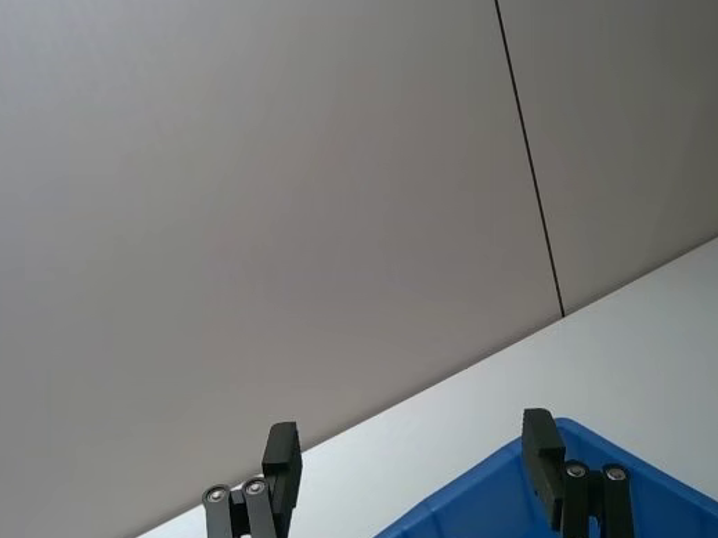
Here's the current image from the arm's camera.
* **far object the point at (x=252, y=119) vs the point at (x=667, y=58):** The point at (x=667, y=58)
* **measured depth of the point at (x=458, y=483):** 36.6 cm
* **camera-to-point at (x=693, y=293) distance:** 63.7 cm
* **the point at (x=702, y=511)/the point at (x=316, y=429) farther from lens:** The point at (x=316, y=429)
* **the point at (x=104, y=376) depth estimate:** 50.2 cm
